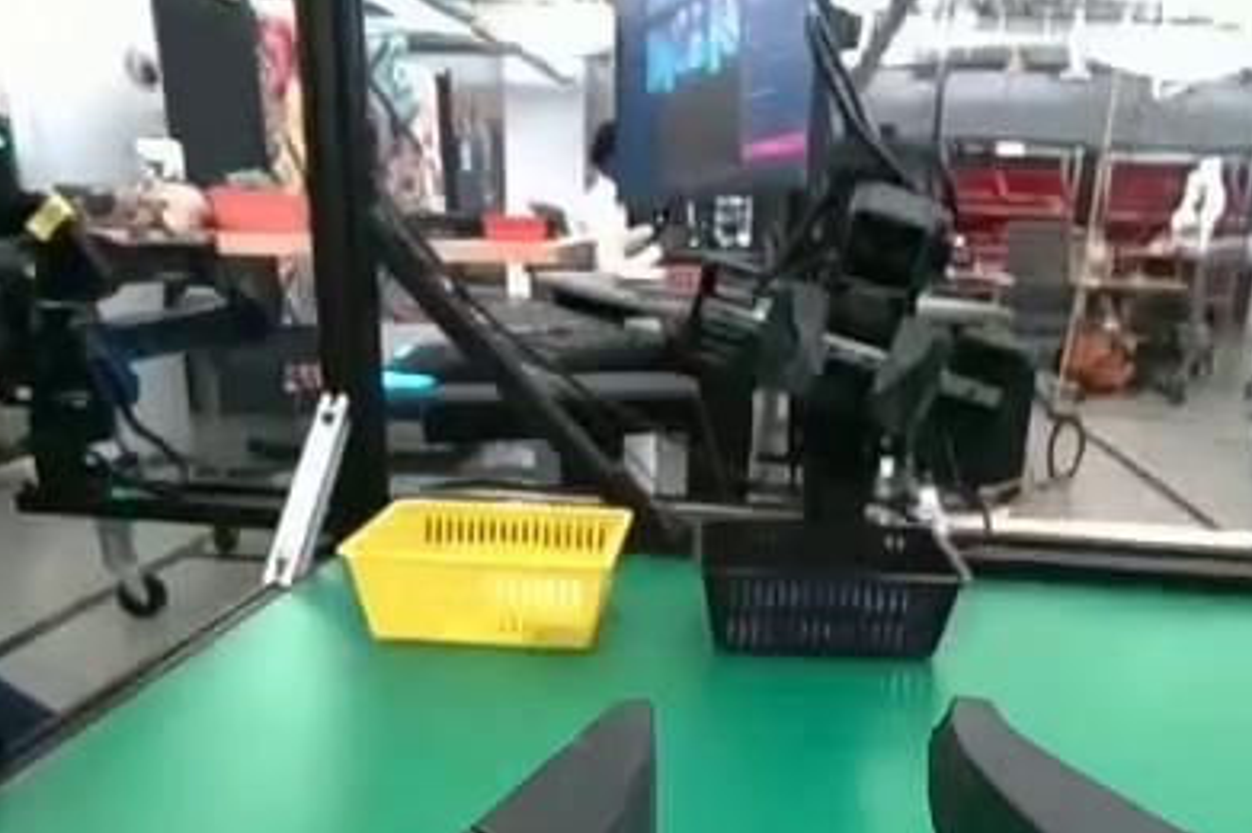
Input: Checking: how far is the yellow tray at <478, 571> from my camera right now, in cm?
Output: About 65.4 centimeters
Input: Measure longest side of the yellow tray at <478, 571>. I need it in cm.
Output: About 16.3 centimeters
